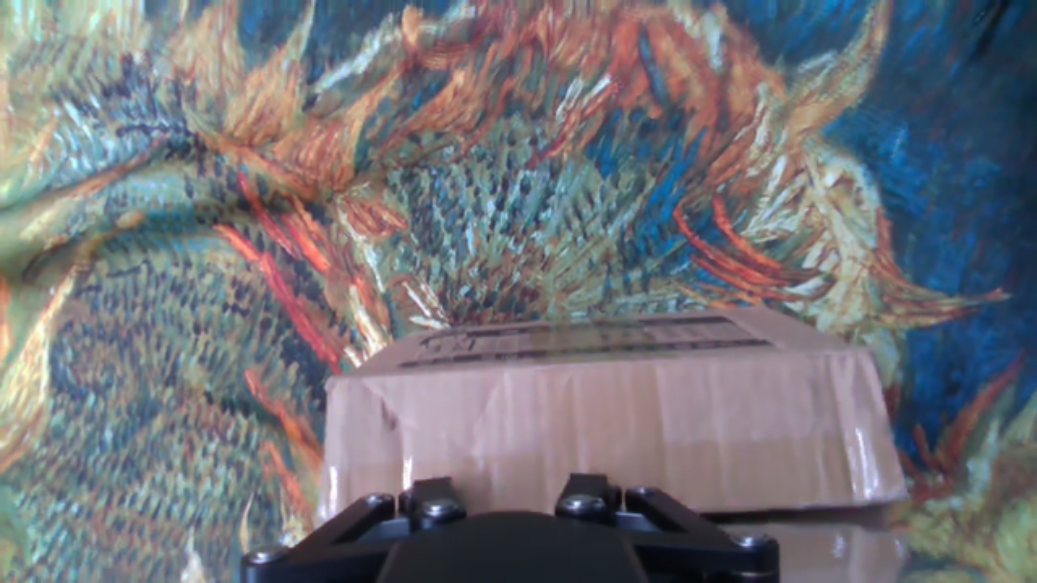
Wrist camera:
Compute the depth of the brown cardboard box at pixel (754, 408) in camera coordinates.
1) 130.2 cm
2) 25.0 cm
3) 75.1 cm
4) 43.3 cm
2
